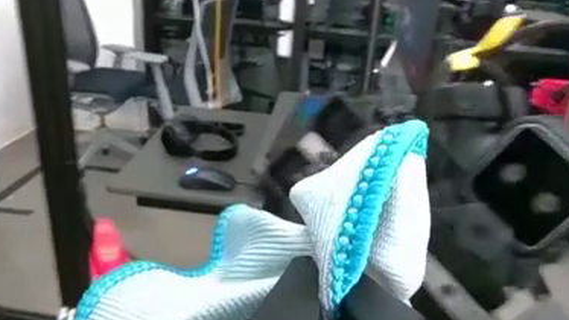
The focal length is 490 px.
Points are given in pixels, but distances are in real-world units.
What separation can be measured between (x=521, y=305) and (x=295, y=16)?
215.5 centimetres

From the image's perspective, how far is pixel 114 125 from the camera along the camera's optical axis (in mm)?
3324

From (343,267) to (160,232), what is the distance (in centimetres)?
257.6

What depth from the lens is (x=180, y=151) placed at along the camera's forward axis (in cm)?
126.5

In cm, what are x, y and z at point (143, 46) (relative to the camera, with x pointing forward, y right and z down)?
(368.2, -103.9, -83.0)

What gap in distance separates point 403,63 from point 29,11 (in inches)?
35.10

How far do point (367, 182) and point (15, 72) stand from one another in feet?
12.05

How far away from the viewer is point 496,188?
0.742 ft

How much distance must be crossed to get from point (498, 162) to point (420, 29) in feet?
3.05

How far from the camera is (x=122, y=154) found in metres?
3.28

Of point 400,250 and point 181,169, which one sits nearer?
point 400,250

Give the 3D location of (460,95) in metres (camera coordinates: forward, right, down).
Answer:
(0.290, 0.102, -0.037)

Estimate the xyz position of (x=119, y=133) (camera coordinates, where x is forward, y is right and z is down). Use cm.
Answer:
(339.4, -113.6, -17.9)

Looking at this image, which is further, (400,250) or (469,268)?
(469,268)

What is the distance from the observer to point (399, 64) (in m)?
1.25

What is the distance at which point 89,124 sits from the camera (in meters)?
3.24

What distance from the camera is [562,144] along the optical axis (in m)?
0.21

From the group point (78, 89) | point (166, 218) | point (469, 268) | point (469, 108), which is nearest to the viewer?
point (469, 268)

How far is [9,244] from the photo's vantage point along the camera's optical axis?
2.42m

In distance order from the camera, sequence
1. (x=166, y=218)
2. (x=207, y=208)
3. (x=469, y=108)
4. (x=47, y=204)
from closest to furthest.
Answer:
(x=469, y=108) → (x=47, y=204) → (x=207, y=208) → (x=166, y=218)

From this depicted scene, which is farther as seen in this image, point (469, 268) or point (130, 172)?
point (130, 172)

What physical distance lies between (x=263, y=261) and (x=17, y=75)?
3667mm

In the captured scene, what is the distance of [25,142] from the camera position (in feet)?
11.85
